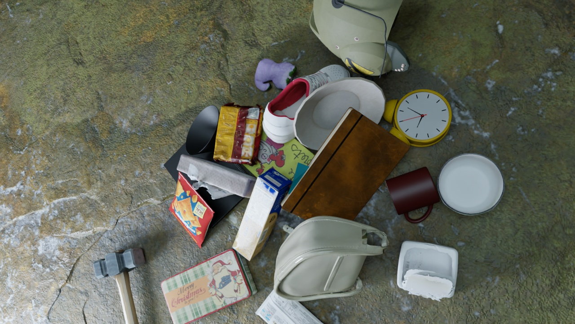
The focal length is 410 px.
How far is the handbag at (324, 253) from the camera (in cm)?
79.1
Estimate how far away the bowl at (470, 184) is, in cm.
78.3
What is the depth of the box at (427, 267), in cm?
75.5
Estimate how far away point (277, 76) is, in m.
0.942
